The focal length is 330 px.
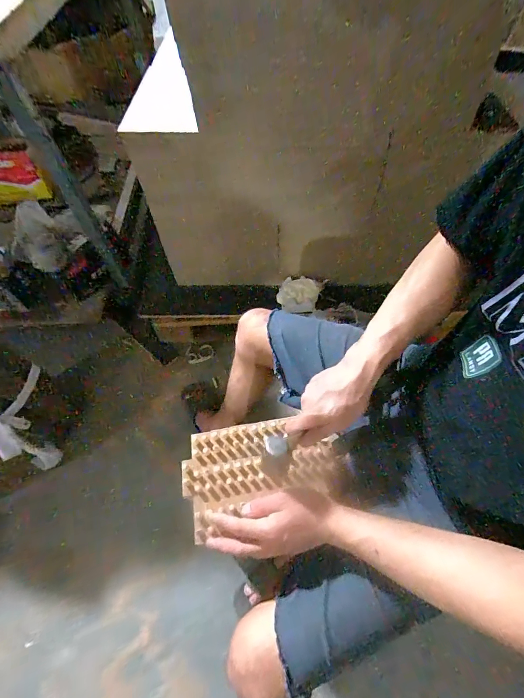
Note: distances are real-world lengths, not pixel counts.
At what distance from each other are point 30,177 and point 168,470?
49.76 inches

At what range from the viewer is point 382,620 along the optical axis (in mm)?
399

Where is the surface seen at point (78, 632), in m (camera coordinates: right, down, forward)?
(-0.432, 0.677, 0.821)

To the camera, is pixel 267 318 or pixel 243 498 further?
pixel 267 318

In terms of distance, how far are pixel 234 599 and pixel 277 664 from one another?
479 millimetres

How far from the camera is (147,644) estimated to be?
812 millimetres

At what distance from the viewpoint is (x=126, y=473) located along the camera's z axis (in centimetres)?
102.7

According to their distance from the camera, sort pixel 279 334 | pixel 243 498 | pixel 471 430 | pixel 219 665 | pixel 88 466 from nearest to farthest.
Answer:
pixel 471 430, pixel 243 498, pixel 279 334, pixel 219 665, pixel 88 466

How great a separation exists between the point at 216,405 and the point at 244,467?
686 millimetres

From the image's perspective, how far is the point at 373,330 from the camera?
1.417 ft

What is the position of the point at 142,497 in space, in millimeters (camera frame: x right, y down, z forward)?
(-356, 450, 1030)

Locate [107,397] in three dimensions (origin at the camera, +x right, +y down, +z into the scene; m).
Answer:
(-0.453, 0.148, 1.027)

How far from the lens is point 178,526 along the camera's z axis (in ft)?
3.142

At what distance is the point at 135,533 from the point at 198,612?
10.46 inches

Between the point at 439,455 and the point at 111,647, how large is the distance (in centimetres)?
91.1

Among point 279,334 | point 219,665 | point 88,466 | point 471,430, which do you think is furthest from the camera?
point 88,466

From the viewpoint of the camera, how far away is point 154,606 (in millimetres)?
843

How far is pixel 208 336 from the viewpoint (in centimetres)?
115.4

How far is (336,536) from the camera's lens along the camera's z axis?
0.397m

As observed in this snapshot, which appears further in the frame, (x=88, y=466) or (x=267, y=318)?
(x=88, y=466)

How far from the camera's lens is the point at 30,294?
3.466 feet

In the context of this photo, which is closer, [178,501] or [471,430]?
[471,430]

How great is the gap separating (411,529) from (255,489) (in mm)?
214
